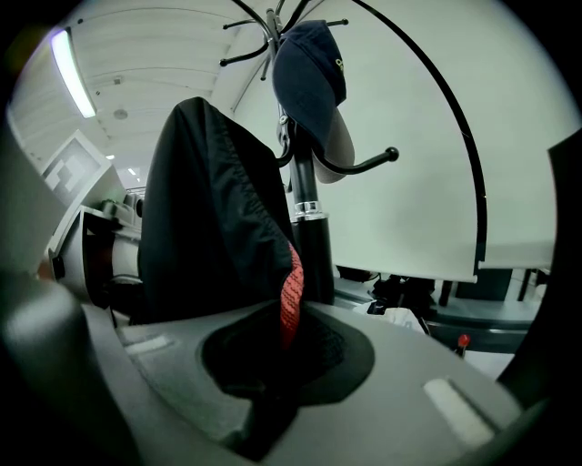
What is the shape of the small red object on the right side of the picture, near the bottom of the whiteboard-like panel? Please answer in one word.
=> Round
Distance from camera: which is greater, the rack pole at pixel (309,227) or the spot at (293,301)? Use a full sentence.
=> As for the rack pole at pixel (309,227) and the spot at (293,301), the farther away is the rack pole at pixel (309,227).
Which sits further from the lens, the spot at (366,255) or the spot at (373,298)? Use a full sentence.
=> Between the spot at (373,298) and the spot at (366,255), the greater distance from the camera belongs to the spot at (373,298).
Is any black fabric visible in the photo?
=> Yes, black fabric is visible in the photo.
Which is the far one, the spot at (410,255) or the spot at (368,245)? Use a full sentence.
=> Of the spot at (410,255) and the spot at (368,245), the camera is farther from the spot at (368,245).
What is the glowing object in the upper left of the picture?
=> A ceiling light
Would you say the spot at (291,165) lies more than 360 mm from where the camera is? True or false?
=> false
